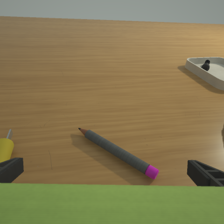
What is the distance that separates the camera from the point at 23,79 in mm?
304

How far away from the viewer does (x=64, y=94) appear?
0.271 meters

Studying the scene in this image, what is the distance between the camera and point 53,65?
363 millimetres

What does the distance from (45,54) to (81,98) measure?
0.218 metres

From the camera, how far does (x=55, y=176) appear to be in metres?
0.156

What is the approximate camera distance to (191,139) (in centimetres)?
20.5

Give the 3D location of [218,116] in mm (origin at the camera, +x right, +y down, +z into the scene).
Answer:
(148, 7, 246)

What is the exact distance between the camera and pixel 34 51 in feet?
1.395

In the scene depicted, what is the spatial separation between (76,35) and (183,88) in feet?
1.374

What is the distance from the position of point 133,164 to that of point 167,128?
0.079 meters

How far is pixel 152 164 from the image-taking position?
173 mm

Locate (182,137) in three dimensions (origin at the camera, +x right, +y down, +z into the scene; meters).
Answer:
(0.083, 0.030, 0.207)

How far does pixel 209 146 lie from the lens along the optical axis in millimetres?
197
